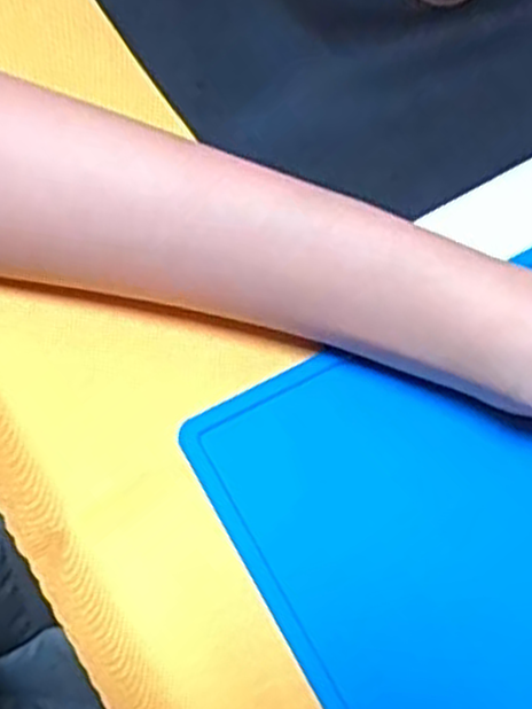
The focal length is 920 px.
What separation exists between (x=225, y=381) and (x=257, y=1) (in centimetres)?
15.3

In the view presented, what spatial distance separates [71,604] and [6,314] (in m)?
0.094

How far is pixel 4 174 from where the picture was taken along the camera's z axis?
0.254m

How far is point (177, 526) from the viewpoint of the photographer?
10.99 inches

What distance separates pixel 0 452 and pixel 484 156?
19.3cm

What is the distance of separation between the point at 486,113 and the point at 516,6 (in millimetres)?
49

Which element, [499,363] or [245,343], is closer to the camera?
[499,363]

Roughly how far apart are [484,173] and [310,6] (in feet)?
0.302

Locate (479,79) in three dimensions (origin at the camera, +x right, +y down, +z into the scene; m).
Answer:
(0.075, -0.096, 0.343)

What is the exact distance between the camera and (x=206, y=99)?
335 millimetres

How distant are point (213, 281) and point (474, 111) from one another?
13.1cm

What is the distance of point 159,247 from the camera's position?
0.854 feet

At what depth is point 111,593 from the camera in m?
0.277

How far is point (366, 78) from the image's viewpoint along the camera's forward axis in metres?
0.342

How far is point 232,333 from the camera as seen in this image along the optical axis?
295mm

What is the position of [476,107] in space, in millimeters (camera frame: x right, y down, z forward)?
(73, -86, 338)

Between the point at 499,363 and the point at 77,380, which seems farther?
the point at 77,380

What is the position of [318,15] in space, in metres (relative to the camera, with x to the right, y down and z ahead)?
(0.018, -0.123, 0.353)

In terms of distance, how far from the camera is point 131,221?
25.7 centimetres

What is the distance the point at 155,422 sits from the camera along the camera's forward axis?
0.935ft
